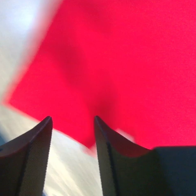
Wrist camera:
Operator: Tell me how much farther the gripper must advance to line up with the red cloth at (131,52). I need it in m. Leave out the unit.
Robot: 0.084
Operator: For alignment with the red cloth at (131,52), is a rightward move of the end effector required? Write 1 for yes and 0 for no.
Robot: 1
